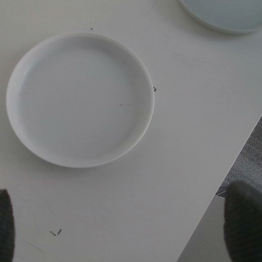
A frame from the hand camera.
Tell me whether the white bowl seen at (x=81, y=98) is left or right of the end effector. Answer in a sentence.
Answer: Compared with the jaws, the white bowl seen at (x=81, y=98) is off to the left.
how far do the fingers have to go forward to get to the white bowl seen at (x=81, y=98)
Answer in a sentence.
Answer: Depth-wise, along the approach, the white bowl seen at (x=81, y=98) lies in front of the fingers by 31.2 cm.
